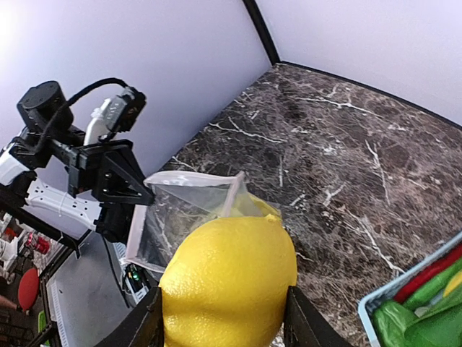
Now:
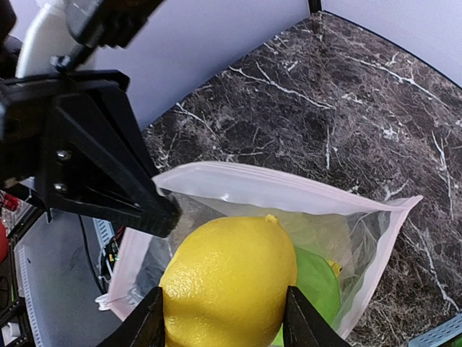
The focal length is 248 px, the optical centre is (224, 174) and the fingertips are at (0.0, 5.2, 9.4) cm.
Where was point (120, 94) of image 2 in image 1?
[128, 150]
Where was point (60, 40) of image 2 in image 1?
[101, 129]
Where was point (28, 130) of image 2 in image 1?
[93, 165]
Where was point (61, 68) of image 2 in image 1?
[102, 140]
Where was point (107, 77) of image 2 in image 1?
[122, 143]
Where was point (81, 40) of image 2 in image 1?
[112, 131]
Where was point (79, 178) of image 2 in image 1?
[114, 187]
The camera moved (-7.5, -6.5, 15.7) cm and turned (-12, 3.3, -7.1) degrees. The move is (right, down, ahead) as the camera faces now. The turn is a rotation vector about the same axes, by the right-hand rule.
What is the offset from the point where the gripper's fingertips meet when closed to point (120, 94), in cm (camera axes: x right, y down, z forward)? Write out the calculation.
In image 1: (128, 150)
Lens distortion: too large to triangulate
Depth by eye ≈ 12.3 cm
Right of the camera ≈ -5.7 cm
Down from the camera ≈ -4.4 cm
Offset = (right, down, depth) - fingertips = (-5.7, -4.4, 12.3) - (0.0, 5.2, 9.4) = (-5.7, -9.6, 2.9) cm
Is that point where the fingertips would close? no
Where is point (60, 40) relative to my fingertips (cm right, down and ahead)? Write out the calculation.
In image 1: (101, 129)
Lens distortion: too large to triangulate
Depth by eye ≈ 8.8 cm
Right of the camera ≈ -7.8 cm
Down from the camera ≈ -6.3 cm
Offset = (right, down, depth) - fingertips = (-7.8, -6.3, 8.8) - (0.0, 5.2, 9.4) = (-7.8, -11.5, -0.6) cm
Is that point where the fingertips would close? no
